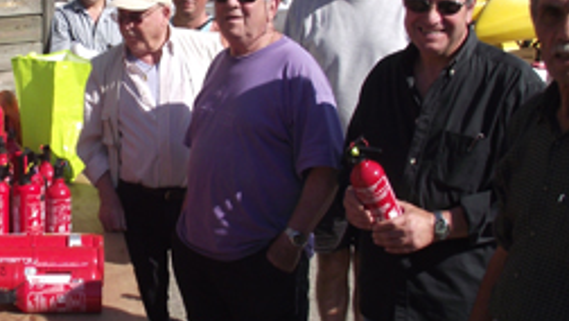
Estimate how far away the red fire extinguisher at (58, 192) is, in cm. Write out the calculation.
Opposite edges: (58, 159), (58, 233)
Real span ≈ 29.7 cm
Span in pixels = 233 − 159 = 74 px
Focal length ≈ 780 px
Depth = focal length × real span ÷ span in pixels = 780 × 29.7 ÷ 74 = 313.1 cm
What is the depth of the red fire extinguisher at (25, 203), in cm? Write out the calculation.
Opposite edges: (27, 174), (27, 233)
Real span ≈ 22.9 cm
Span in pixels = 233 − 174 = 59 px
Depth = focal length × real span ÷ span in pixels = 780 × 22.9 ÷ 59 = 302.7 cm
